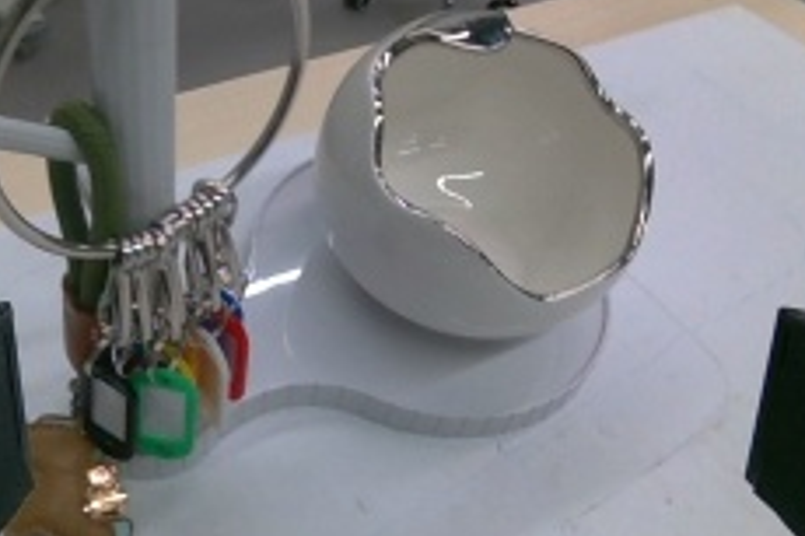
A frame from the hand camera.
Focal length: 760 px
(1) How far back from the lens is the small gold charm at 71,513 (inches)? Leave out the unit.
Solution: 10.1
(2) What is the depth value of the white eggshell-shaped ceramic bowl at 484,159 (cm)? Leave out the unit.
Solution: 34.6
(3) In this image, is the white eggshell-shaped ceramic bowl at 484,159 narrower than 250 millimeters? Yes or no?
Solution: Yes
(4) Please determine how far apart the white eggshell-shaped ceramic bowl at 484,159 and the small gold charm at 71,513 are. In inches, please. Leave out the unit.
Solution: 9.0
